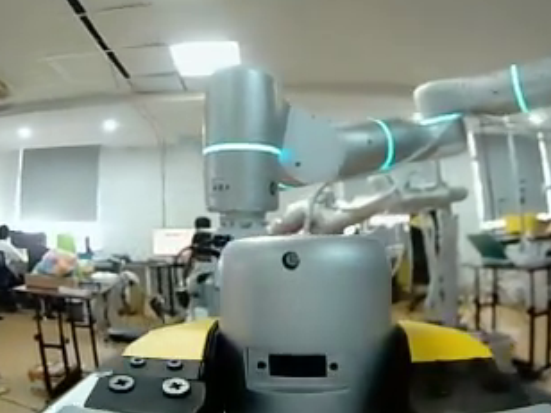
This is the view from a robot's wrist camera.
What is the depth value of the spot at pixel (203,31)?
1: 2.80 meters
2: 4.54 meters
1

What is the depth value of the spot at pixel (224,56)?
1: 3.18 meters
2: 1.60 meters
1

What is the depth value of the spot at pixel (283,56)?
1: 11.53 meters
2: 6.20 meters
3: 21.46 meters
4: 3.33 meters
4

